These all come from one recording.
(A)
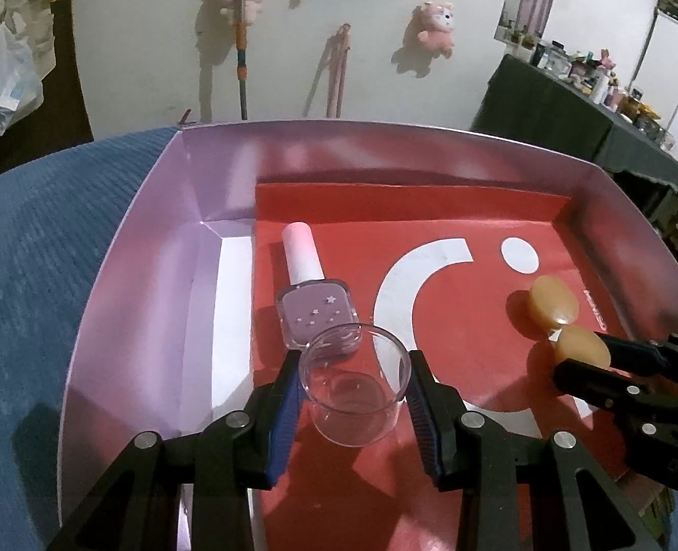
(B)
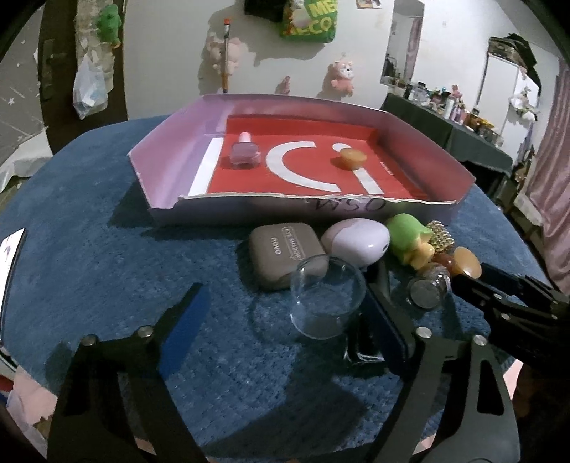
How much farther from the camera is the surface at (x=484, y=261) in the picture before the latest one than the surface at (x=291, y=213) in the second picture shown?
1.3 in
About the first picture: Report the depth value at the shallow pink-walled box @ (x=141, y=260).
4.4 in
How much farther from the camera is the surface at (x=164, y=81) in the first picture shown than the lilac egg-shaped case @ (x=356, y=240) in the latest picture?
30.5 in
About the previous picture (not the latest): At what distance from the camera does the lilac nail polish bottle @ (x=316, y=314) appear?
5.4 in
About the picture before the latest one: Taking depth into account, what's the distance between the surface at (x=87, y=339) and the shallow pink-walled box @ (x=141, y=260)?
1.9 in
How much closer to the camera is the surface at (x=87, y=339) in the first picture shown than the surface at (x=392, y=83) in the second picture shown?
46.4 in
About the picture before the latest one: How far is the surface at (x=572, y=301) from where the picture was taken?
6.3 in
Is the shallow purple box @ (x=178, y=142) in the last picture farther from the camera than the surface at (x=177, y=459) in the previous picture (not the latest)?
Yes
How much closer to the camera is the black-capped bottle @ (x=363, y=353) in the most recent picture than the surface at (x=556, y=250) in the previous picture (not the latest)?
4.3 in
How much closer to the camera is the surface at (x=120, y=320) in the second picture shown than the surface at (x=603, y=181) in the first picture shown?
3.2 in
